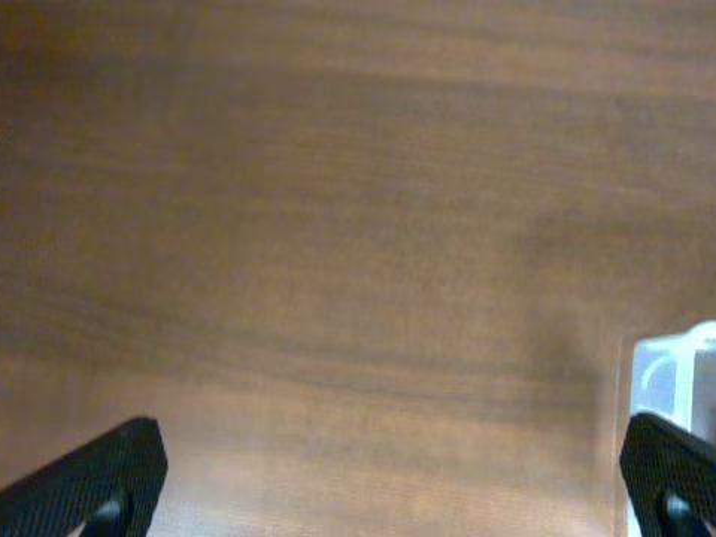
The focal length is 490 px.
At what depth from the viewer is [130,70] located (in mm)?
455

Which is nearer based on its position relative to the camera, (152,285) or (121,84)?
(152,285)

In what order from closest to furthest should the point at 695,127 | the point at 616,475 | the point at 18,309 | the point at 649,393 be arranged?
the point at 649,393, the point at 616,475, the point at 695,127, the point at 18,309

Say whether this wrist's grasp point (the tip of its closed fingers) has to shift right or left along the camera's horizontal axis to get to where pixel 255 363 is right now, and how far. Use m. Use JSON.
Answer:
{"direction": "left", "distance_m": 0.088}

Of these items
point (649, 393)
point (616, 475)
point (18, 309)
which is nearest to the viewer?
point (649, 393)

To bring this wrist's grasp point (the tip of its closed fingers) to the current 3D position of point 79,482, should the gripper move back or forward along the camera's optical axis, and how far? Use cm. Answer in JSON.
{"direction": "back", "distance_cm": 2.1}

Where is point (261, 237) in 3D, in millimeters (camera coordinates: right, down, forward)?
(-79, -26, 412)

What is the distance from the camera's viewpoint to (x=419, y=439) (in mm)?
370

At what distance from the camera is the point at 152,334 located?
0.41 metres

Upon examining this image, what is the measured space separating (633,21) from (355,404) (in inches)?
15.68

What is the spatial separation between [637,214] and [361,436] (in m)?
0.28

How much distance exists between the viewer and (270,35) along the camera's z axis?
0.44 meters

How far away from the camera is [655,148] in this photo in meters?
0.38

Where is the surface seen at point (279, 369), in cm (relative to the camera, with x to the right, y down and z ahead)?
(-6.2, 8.0, 39.3)

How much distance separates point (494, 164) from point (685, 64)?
184 mm

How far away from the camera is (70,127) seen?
454 mm

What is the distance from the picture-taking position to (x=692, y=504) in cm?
7.0

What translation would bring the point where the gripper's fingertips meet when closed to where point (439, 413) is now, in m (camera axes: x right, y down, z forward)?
(0.057, 0.079, 0.276)

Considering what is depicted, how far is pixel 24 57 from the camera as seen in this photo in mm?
472

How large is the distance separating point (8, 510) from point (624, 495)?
39.5 cm

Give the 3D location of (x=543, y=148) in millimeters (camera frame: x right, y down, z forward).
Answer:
(154, -100, 390)

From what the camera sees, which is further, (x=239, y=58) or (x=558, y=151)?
(x=239, y=58)

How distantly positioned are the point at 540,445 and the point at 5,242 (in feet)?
1.58

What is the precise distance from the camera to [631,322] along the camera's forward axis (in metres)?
0.36

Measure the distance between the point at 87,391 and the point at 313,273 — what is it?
0.21 meters

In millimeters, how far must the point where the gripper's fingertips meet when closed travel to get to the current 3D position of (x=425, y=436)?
294

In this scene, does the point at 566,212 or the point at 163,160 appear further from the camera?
the point at 163,160
